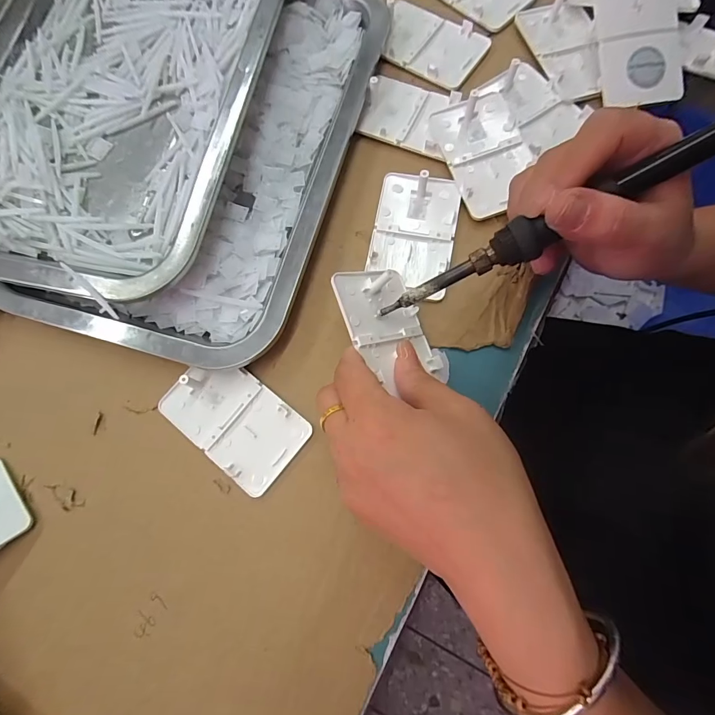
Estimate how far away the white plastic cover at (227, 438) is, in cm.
23.4
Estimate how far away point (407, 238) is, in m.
0.252
